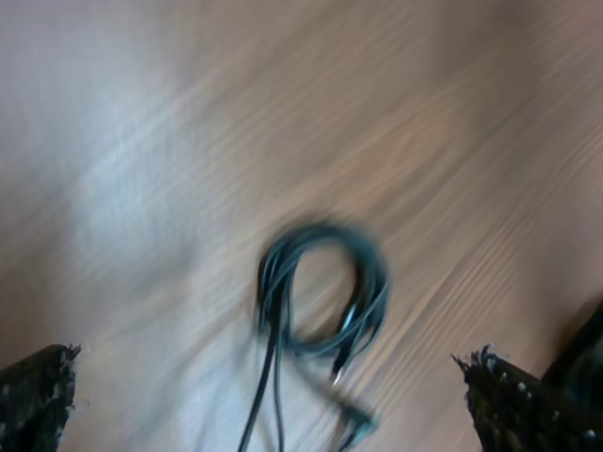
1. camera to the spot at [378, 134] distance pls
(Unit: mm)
381 millimeters
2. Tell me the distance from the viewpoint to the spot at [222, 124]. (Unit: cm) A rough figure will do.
31 centimeters
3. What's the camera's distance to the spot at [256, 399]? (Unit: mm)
325 millimeters
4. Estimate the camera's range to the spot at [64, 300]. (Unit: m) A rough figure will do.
0.26 meters
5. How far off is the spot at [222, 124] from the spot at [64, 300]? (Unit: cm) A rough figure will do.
17 centimeters
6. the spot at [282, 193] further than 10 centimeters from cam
yes
